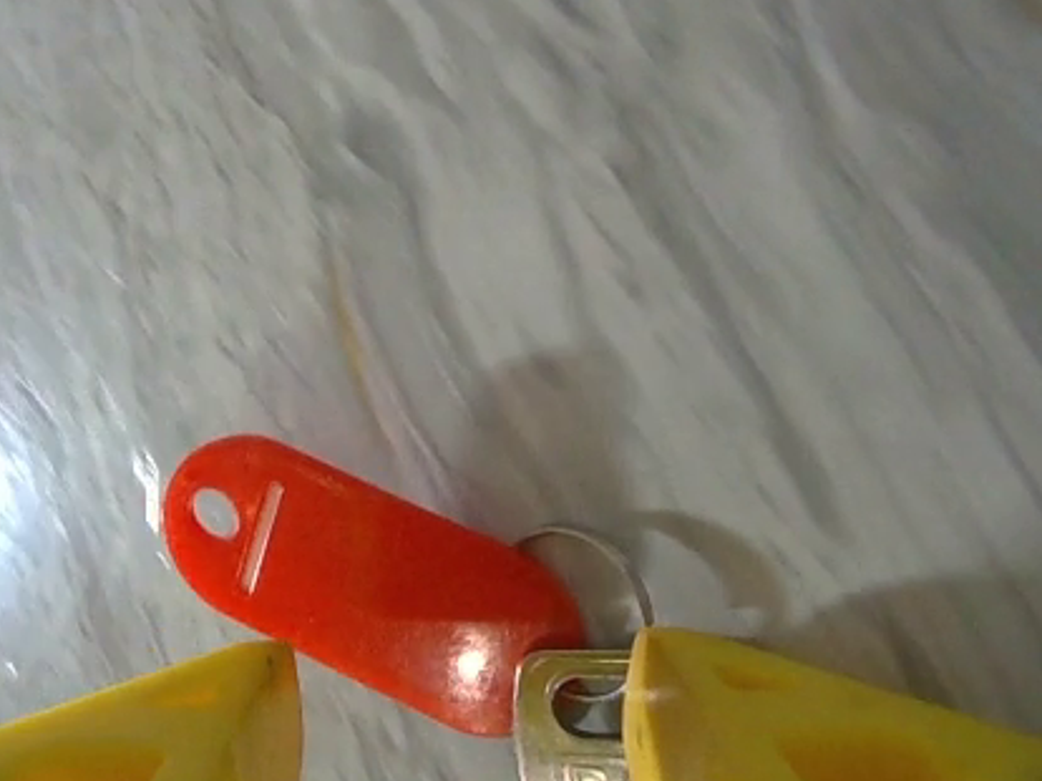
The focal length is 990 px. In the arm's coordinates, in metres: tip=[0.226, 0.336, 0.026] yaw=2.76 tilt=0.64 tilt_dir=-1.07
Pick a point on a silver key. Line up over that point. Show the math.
Silver key: at (572, 777)
Spot straight below the gripper: (501, 661)
Offset right in the picture ≈ 0.008 m
Offset up in the picture ≈ -0.011 m
Picture right, in the arm's axes = (cos(yaw), sin(yaw)) = (cos(2.76), sin(2.76)) = (-0.928, 0.372)
Picture up, in the arm's axes = (-sin(yaw), cos(yaw)) = (-0.372, -0.928)
Move = offset right * picture right + offset up * picture up = 0.008 * (-0.928, 0.372) + (-0.011) * (-0.372, -0.928) = (-0.003, 0.013) m
Target = tip + move = (0.226, 0.336) + (-0.003, 0.013) = (0.223, 0.349) m
Distance to move = sqrt((-0.003)^2 + 0.013^2) = 0.013 m
Lined up before moving (within 0.02 m)? 0.013 < 0.02, so yes
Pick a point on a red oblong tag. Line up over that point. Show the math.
Red oblong tag: at (383, 588)
Spot straight below the gripper: (501, 661)
Offset right in the picture ≈ -0.012 m
Offset up in the picture ≈ 0.006 m
Picture right, in the arm's axes = (cos(yaw), sin(yaw)) = (cos(2.76), sin(2.76)) = (-0.928, 0.372)
Picture up, in the arm's axes = (-sin(yaw), cos(yaw)) = (-0.372, -0.928)
Move = offset right * picture right + offset up * picture up = -0.012 * (-0.928, 0.372) + 0.006 * (-0.372, -0.928) = (0.009, -0.010) m
Target = tip + move = (0.226, 0.336) + (0.009, -0.010) = (0.235, 0.326) m
Distance to move = sqrt(0.009^2 + (-0.010)^2) = 0.013 m
Lined up before moving (within 0.02 m)? 0.013 < 0.02, so yes
